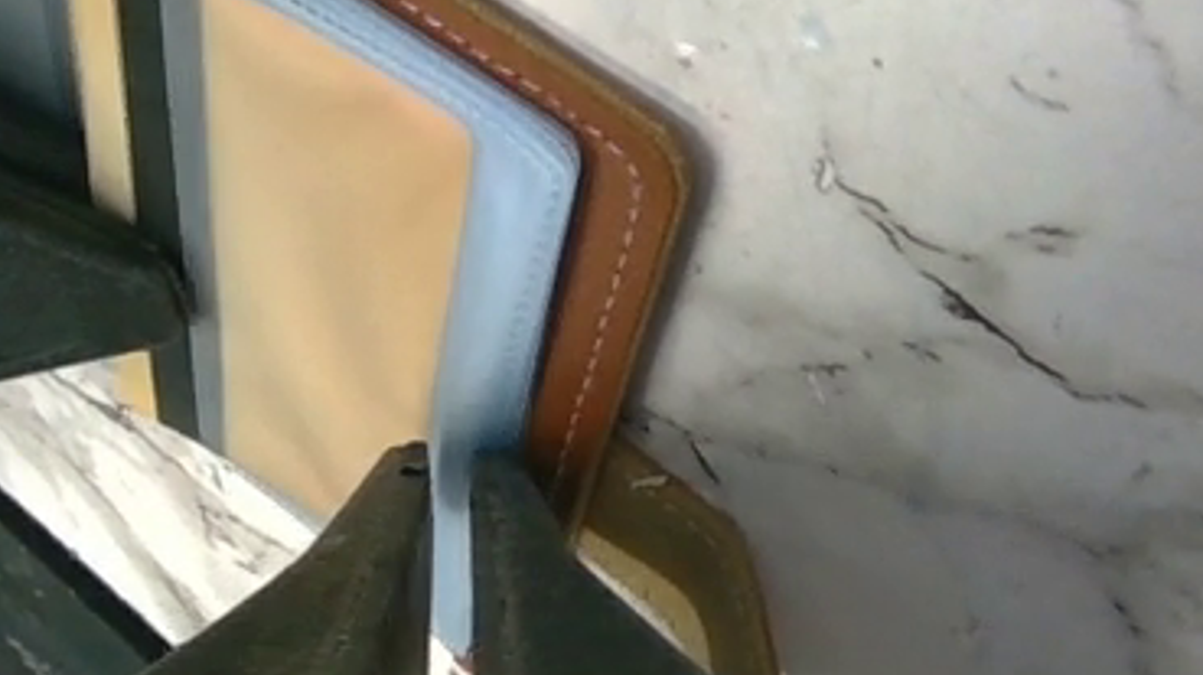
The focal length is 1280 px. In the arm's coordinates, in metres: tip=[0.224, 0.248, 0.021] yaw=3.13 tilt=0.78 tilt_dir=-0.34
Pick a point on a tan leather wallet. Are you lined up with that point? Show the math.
Tan leather wallet: at (656, 536)
Going straight down, the gripper lands at: (469, 464)
Error right in the image ≈ 0.025 m
Error up in the image ≈ 0.001 m
Image right, in the arm's axes = (cos(yaw), sin(yaw)) = (cos(3.13), sin(3.13)) = (-1.000, 0.012)
Image up, in the arm's axes = (-sin(yaw), cos(yaw)) = (-0.012, -1.000)
Move = error right × image right + error up × image up = 0.025 × (-1.000, 0.012) + 0.001 × (-0.012, -1.000) = (-0.025, -0.001) m
Goal = tip + move = (0.224, 0.248) + (-0.025, -0.001) = (0.199, 0.247) m
Length of the move = √((-0.025)² + (-0.001)²) = 0.025 m
Lined up (within 0.02 m)? 0.025 ≥ 0.02, so no
